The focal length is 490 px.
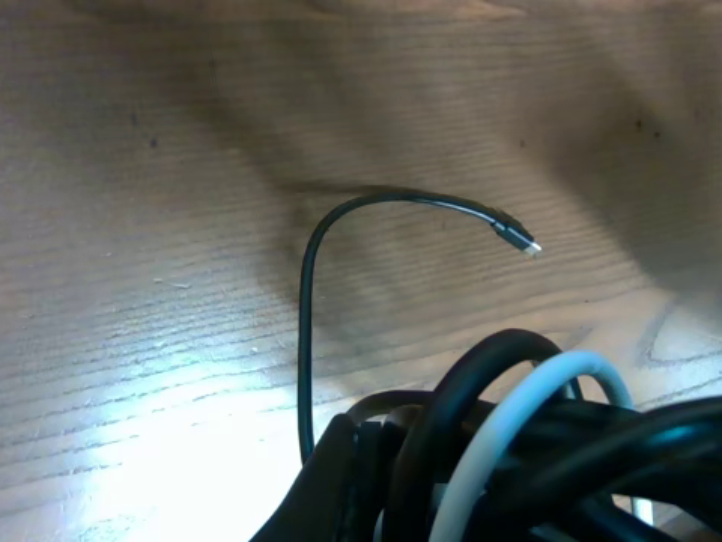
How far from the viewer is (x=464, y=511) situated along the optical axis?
0.199 feet

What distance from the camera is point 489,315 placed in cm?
26.4

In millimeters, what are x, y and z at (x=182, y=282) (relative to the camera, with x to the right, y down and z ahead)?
(-74, 5, 212)

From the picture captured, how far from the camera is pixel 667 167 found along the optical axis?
29.6 cm

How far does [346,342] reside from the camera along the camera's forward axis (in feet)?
0.785

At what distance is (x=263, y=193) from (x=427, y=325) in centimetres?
10.5

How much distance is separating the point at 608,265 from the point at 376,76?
0.592ft

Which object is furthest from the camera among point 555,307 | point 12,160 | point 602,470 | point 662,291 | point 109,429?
point 662,291

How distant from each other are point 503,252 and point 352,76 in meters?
0.120

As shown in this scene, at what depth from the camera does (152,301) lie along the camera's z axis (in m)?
0.210

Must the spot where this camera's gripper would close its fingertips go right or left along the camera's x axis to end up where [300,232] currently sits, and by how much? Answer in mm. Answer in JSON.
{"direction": "left", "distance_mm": 35}

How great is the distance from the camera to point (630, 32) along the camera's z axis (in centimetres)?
27.4

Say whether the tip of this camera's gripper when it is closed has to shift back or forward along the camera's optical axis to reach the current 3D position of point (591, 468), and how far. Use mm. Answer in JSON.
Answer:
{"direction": "back", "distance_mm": 26}

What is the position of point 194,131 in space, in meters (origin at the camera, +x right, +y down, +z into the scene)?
(-0.068, -0.057, 0.207)

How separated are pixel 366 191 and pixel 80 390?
14.6 centimetres

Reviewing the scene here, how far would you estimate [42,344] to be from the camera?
0.199m

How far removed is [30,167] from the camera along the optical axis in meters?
0.191

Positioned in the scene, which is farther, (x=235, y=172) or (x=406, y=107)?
(x=406, y=107)

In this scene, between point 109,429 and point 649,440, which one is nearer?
point 649,440

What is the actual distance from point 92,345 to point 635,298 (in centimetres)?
30.1

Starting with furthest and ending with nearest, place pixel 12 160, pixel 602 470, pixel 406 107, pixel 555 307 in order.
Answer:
pixel 555 307 > pixel 406 107 > pixel 12 160 > pixel 602 470

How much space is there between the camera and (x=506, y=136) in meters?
0.255

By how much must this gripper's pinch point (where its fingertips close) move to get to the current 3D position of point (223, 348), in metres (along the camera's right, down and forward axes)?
(-0.068, 0.000, 0.126)

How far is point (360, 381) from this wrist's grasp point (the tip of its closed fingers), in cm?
15.0

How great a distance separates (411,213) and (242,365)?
0.107 metres

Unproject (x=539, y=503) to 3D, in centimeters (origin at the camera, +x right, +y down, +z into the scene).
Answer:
(2.6, 3.4, 6.8)

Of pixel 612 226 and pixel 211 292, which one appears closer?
pixel 211 292
